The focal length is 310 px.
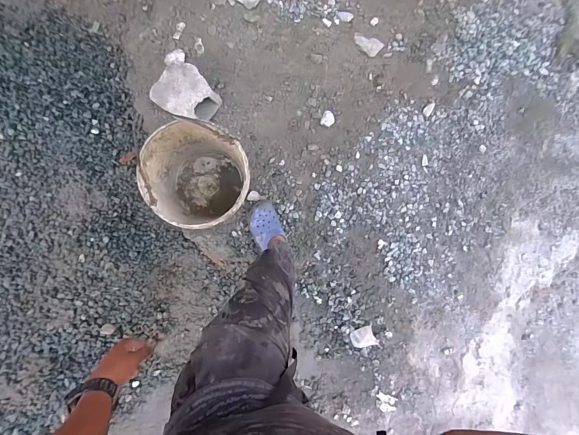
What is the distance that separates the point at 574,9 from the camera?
128.2cm

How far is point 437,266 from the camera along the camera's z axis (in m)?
1.297

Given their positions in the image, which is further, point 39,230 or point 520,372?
point 520,372

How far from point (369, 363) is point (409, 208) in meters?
0.660

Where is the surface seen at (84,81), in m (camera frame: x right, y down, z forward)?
(-0.796, -0.529, 1.201)

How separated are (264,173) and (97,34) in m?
0.923

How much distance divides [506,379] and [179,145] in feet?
5.096

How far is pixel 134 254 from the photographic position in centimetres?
115.3

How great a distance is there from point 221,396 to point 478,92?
1.395 m

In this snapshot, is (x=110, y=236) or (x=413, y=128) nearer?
(x=110, y=236)

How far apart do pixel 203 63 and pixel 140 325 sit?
1.021 meters

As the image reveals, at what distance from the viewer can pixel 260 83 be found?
1.171 metres

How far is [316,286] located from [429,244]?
507 millimetres

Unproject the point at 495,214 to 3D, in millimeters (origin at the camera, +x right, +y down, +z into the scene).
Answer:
(861, -13, 1292)

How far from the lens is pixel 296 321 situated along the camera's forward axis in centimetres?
131.2

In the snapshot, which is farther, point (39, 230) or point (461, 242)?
point (461, 242)

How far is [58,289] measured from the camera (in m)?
1.079

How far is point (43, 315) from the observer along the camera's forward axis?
107.0 centimetres

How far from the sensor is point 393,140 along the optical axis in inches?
49.53

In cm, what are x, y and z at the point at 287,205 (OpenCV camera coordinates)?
(-0.9, -5.0, 124.9)

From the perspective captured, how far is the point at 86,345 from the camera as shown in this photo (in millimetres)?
1093
